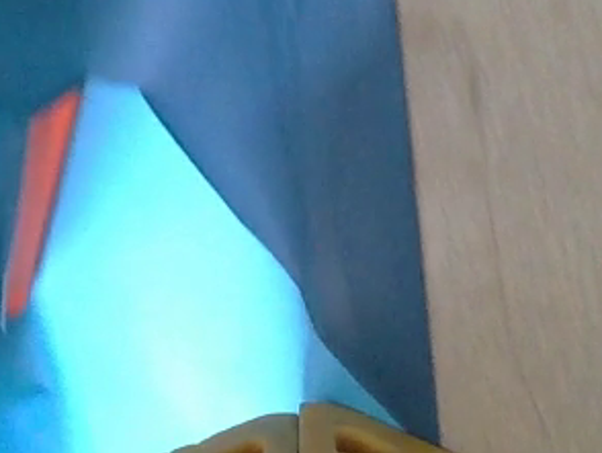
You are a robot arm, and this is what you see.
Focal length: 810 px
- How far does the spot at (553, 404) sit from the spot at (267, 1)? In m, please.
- 0.041 m.
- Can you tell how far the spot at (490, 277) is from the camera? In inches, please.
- 2.6 in.
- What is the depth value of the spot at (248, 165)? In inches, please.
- 3.2 in.
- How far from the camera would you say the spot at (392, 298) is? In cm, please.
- 7.5 cm.
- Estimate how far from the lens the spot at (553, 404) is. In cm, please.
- 6.6 cm.
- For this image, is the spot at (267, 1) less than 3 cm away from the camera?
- No.
